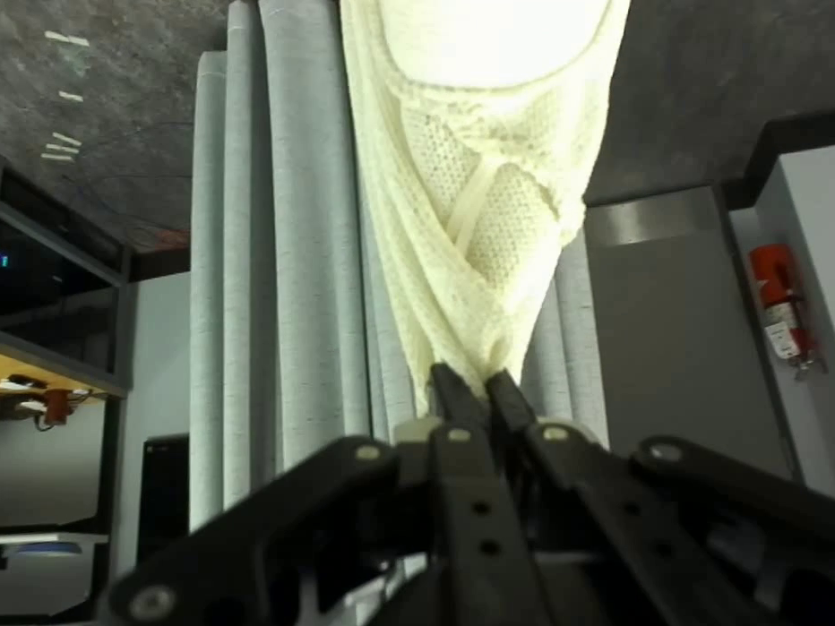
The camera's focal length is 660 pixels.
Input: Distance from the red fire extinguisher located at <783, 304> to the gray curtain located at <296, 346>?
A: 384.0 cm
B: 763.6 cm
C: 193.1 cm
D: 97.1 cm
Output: C
